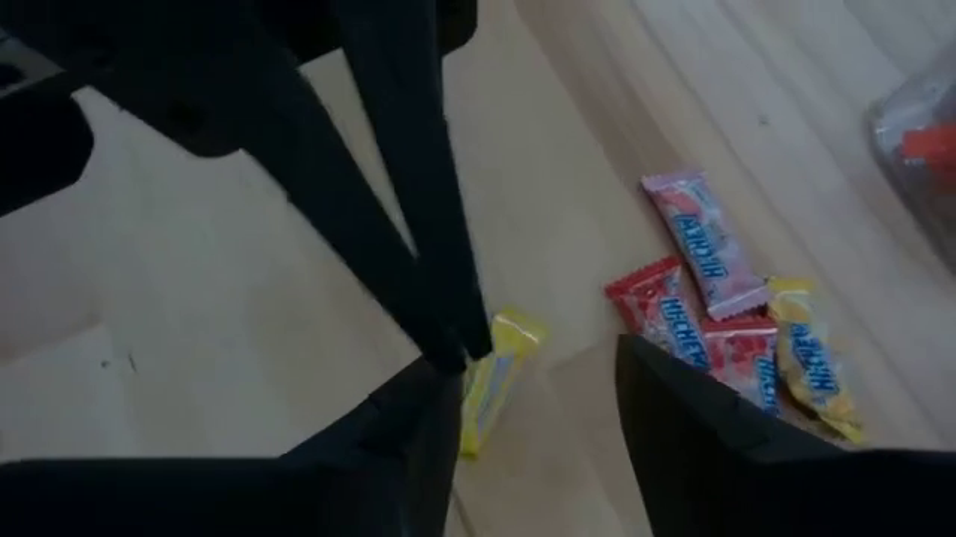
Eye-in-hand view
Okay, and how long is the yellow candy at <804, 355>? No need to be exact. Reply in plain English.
Roughly 5 cm at its longest.
